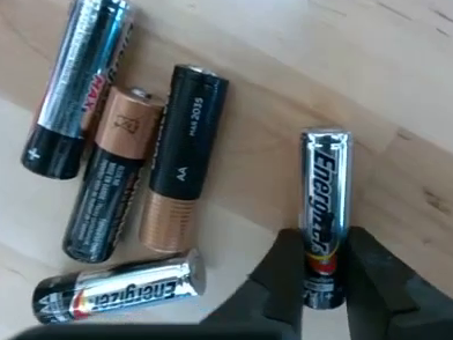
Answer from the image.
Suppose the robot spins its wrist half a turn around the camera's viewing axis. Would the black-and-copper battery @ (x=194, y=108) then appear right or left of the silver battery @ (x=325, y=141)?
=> right
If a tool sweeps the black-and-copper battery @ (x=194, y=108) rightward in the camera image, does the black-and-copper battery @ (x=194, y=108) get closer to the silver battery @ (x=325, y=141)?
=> yes
